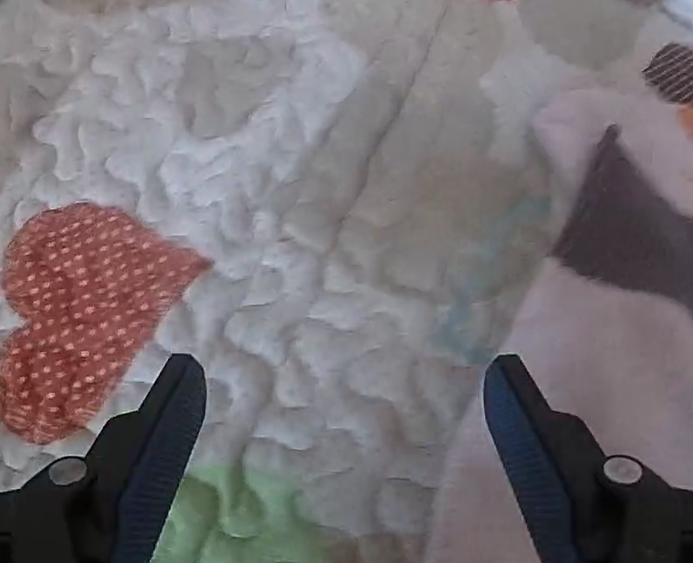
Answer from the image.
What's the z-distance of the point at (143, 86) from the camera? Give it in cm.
21.6 centimeters.
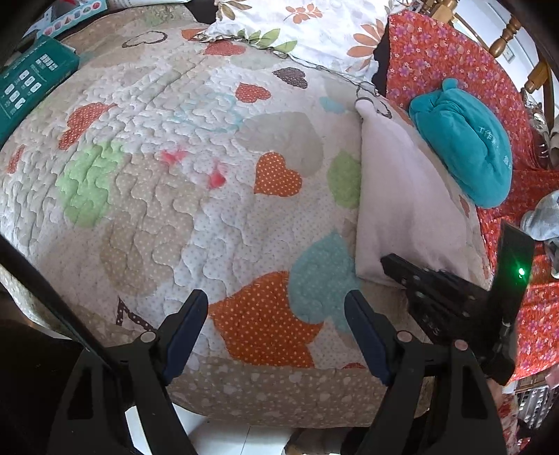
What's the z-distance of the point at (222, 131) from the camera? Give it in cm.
22.1 centimeters.
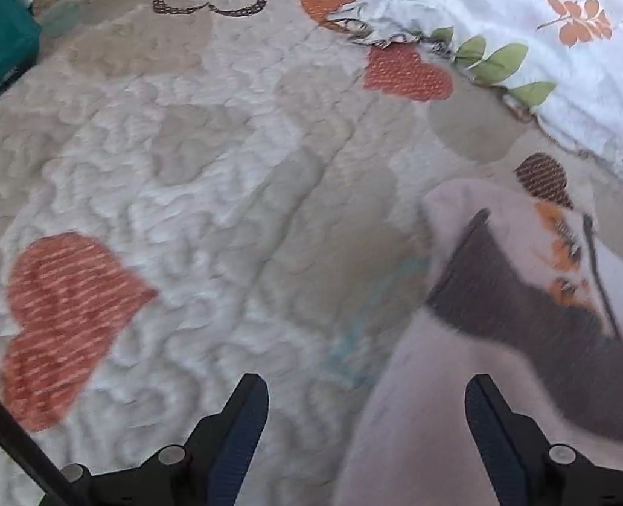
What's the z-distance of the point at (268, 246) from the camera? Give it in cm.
18.2 centimeters.
